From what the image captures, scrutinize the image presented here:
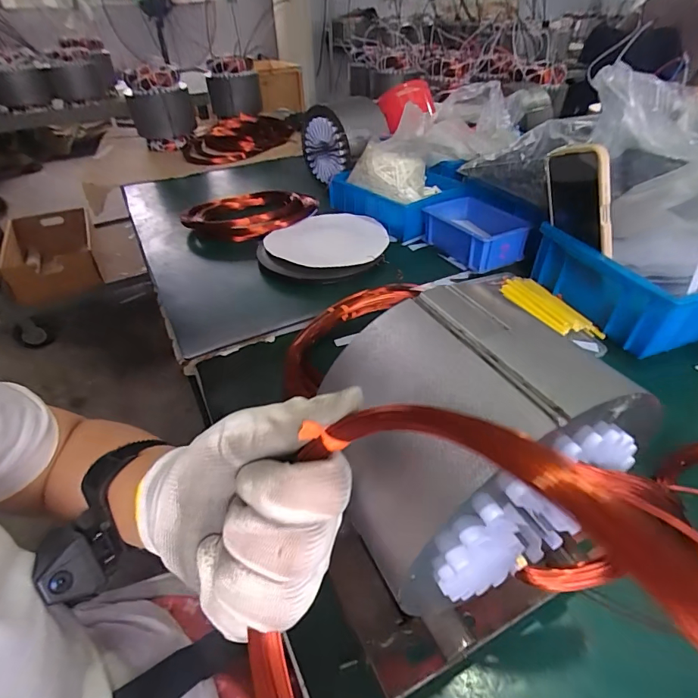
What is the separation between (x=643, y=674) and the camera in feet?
0.82

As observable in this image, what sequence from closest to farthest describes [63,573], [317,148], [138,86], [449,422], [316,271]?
[449,422], [63,573], [316,271], [317,148], [138,86]

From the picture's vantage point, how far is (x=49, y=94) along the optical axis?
1383 mm

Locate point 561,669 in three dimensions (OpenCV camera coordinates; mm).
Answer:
(133, 200, 265)

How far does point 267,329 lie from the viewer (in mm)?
509

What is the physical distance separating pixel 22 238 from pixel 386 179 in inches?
82.11

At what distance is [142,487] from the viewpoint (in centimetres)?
23.8

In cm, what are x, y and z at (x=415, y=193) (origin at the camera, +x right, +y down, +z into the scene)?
(11.1, -26.1, 71.2)

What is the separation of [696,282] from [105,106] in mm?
1752

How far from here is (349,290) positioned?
56.7 cm

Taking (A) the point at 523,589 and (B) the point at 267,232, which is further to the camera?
(B) the point at 267,232

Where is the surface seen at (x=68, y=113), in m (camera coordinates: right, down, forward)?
(-0.935, -0.786, 1.414)

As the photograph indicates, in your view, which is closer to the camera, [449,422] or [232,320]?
[449,422]

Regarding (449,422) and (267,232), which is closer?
(449,422)

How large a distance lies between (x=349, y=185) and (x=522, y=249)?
308 millimetres

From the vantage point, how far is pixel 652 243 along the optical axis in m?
0.48

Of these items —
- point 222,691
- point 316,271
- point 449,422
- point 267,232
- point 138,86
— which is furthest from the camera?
point 138,86

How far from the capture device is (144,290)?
208.8 centimetres

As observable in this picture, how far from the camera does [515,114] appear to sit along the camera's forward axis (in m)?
0.88

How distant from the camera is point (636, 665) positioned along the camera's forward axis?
25.6 centimetres

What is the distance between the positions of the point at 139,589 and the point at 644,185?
0.67 m

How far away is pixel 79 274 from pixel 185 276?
1364mm

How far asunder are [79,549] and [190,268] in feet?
1.61
